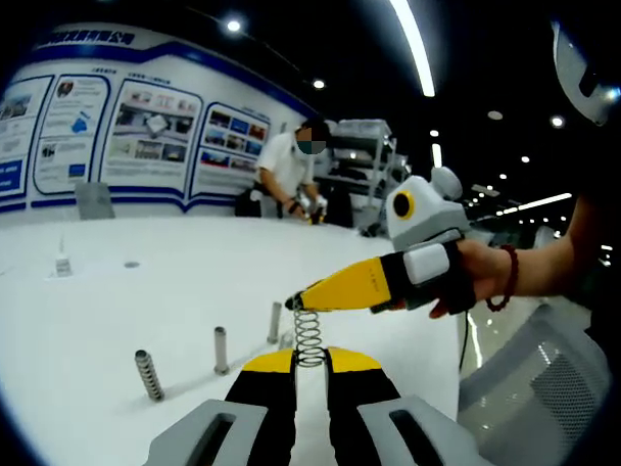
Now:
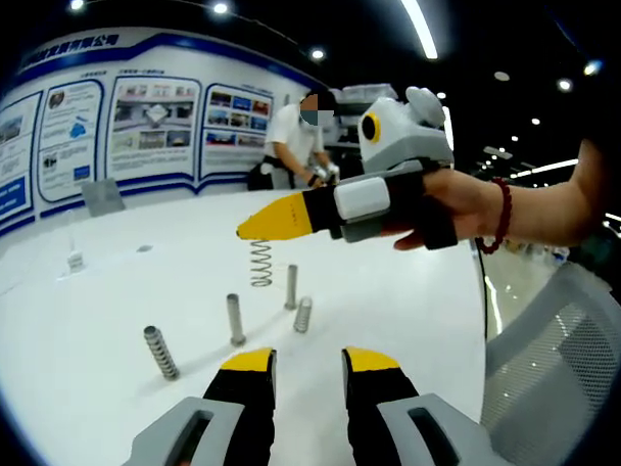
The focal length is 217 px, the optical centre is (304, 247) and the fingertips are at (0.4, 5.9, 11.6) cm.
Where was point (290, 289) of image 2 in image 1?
[273, 324]
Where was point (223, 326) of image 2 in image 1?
[208, 355]
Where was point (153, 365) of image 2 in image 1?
[140, 386]
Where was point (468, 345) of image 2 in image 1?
[444, 372]
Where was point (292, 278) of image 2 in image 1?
[276, 314]
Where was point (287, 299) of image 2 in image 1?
[270, 334]
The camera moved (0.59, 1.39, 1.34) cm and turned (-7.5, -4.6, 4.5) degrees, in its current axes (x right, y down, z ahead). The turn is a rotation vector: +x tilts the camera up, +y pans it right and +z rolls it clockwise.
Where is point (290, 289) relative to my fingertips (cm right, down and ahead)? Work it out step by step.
Match in image 1: (273, 324)
Lens distortion: small
Without the rotation = (273, 324) rotated by (7.5, 4.6, -4.5) degrees = (296, 294)
Disparity in x = 296 - 290 = 6 px, too small to triangulate
Depth ~ 26.1 cm
Right of the camera = (x - centre x) * depth / focal length = (290 - 304) * 26.1 / 217 = -1.7 cm
Down from the camera = (y - centre y) * depth / focal length = (289 - 247) * 26.1 / 217 = 5.1 cm
From the fingertips = (right, down, depth) - fingertips = (-1.7, 5.1, 26.1) - (0.4, 5.9, 11.6) = (-2.1, -0.8, 14.5) cm
Between the fingers? no
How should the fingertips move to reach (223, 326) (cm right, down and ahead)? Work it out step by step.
Match in image 1: (208, 355)
Lens distortion: too large to triangulate
Depth ~ 22.3 cm
Right of the camera ~ -9.2 cm
Down from the camera ~ 9.0 cm
From the fingertips = (right, down, depth) - fingertips = (-9.2, 9.0, 22.3) - (0.4, 5.9, 11.6) = (-9.6, 3.1, 10.7) cm
Between the fingers? no
